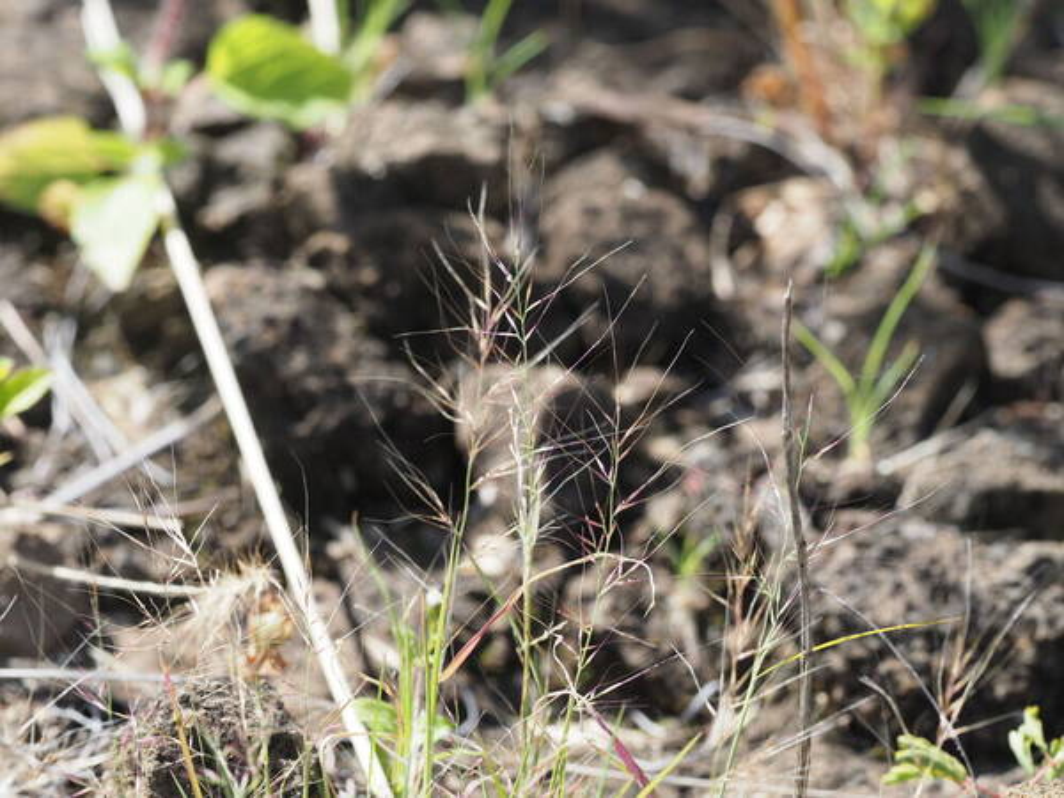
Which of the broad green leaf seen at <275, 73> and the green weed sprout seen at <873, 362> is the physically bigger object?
green weed sprout

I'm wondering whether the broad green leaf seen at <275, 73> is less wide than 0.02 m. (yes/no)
no

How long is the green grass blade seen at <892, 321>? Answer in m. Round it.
0.06

